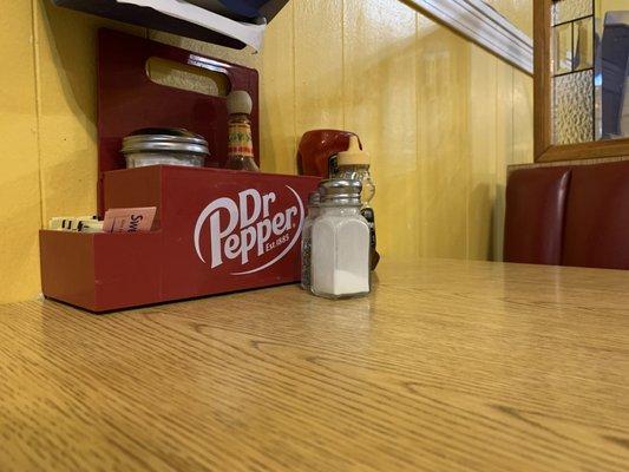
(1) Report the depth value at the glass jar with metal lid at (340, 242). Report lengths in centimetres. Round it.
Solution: Roughly 57cm.
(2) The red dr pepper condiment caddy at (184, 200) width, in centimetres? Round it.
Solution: Roughly 25cm.
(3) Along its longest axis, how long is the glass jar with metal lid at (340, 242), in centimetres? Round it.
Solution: Roughly 10cm.
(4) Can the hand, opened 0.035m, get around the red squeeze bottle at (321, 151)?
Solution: No.
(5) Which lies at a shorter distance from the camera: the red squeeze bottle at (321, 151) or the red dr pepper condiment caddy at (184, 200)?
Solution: The red dr pepper condiment caddy.
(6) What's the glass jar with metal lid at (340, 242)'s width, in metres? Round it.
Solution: Roughly 0.05m.
